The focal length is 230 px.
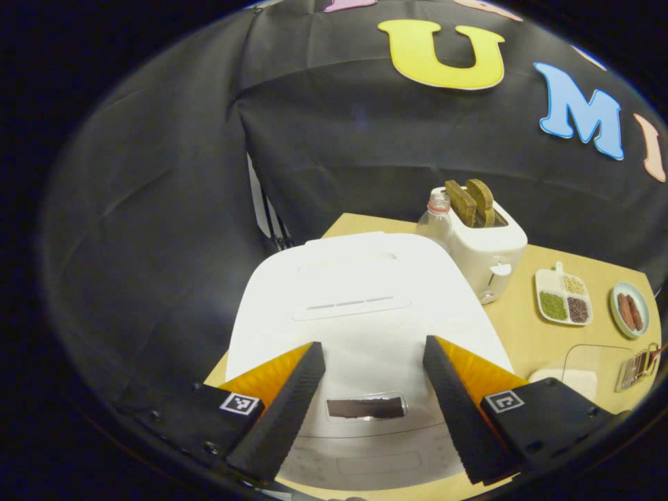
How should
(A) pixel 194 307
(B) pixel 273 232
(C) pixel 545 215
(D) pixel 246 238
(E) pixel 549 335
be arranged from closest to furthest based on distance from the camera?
(E) pixel 549 335 → (C) pixel 545 215 → (A) pixel 194 307 → (D) pixel 246 238 → (B) pixel 273 232

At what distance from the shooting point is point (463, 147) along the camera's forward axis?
434mm

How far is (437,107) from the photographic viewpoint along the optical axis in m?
0.394

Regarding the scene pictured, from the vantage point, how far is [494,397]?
0.055 m

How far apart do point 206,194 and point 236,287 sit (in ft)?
1.327

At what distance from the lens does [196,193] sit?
0.579 meters

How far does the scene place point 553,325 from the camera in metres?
0.288

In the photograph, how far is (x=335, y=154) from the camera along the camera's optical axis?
0.588m

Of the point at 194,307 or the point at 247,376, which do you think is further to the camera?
the point at 194,307

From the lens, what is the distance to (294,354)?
132 mm

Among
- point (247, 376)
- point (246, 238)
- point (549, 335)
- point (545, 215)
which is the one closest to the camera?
point (247, 376)

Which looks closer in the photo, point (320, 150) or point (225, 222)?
point (320, 150)

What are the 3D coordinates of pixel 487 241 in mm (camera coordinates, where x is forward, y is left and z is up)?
(296, -245, 17)

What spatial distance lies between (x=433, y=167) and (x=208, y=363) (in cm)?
113.5

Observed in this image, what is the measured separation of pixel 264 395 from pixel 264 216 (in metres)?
0.821

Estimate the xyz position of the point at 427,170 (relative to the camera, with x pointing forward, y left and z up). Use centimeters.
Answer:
(51.8, -24.1, 24.7)

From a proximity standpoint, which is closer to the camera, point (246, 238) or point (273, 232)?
point (246, 238)

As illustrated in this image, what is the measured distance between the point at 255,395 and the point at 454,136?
62.8 cm

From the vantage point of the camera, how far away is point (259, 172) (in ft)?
2.407

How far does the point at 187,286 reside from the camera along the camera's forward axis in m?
0.621

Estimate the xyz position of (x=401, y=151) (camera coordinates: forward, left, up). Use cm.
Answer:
(51.3, -16.7, 29.9)

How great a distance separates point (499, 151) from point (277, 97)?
0.660m

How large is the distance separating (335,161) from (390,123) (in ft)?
0.677
